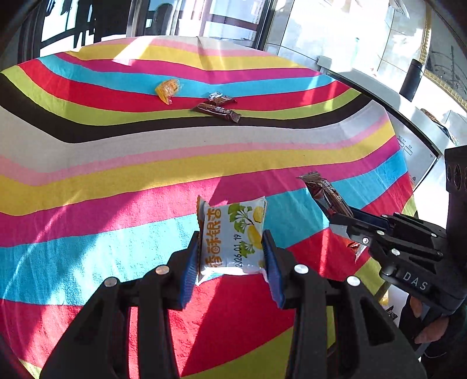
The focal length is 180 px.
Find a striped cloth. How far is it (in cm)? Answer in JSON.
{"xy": [101, 207], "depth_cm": 14.5}
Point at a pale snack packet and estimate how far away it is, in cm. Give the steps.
Position in the image: (231, 229)
Edge pixels: (231, 274), (232, 203)
Apparent size = sqrt((232 - 231)^2 + (274 - 203)^2) = 71 px
Actual size ≈ 4.3 cm
Distance from the camera = focal length * actual size / apparent size = 180 * 4.3 / 71 = 10.9 cm
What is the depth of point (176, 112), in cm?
31.9
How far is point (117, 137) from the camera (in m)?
0.23
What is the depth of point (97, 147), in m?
0.20
